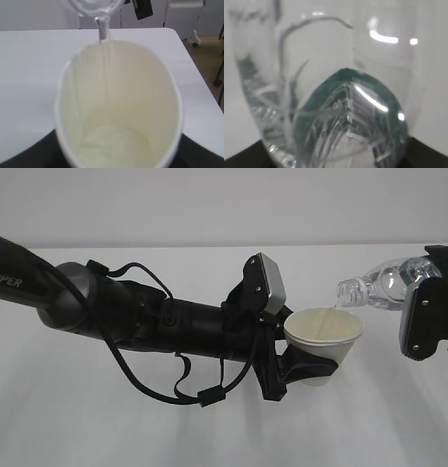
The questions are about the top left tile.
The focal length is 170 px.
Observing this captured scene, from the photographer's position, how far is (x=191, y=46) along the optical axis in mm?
1891

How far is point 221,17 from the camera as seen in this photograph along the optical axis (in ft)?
5.830

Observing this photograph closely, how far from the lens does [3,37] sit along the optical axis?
533 mm

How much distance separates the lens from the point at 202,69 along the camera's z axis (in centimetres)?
157.8

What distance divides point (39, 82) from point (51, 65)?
0.062m

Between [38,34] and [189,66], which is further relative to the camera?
[38,34]

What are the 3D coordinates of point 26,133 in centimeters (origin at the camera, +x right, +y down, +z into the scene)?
(-13.0, 8.4, 26.4)

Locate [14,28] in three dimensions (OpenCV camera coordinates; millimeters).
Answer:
(-410, -209, 731)

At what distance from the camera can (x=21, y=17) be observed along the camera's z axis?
0.767 metres

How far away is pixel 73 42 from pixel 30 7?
0.511m

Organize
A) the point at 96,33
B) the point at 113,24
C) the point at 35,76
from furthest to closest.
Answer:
the point at 113,24
the point at 96,33
the point at 35,76

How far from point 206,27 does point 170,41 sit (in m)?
1.654

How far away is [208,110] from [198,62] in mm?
1549

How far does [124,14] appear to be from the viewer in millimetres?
1626

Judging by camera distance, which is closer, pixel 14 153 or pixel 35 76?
pixel 14 153

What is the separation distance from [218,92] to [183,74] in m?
1.181

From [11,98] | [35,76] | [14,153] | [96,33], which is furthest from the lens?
[96,33]

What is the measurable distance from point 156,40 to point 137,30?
8.9 cm

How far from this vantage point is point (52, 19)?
1.073 m

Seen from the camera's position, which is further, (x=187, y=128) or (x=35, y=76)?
(x=35, y=76)

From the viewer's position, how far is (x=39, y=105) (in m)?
0.308

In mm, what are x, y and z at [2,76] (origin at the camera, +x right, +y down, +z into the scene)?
(-239, -5, 381)

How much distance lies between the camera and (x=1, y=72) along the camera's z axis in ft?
1.282
